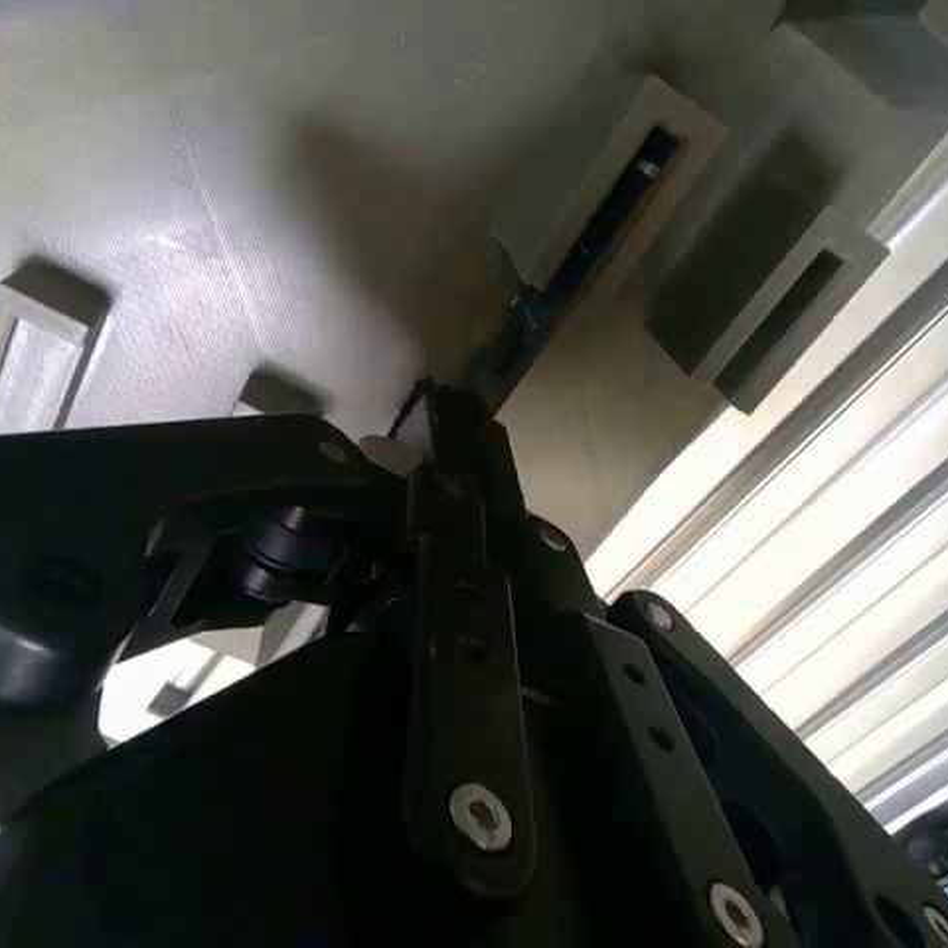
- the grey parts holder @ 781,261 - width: 3.5 cm
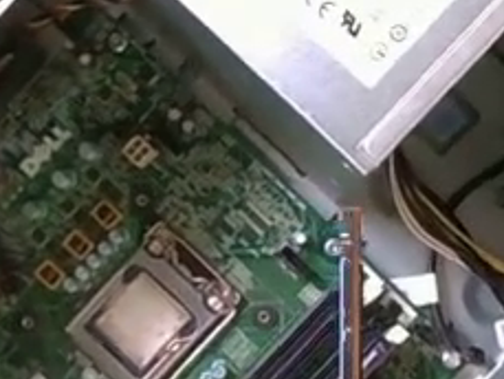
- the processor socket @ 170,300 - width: 6.6 cm
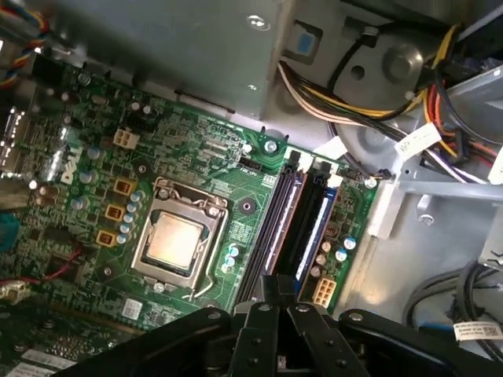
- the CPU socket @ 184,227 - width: 5.1 cm
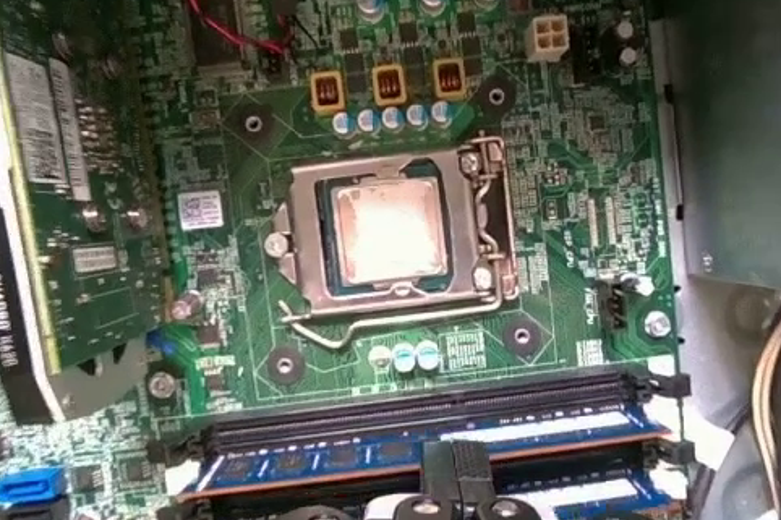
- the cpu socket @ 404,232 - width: 5.1 cm
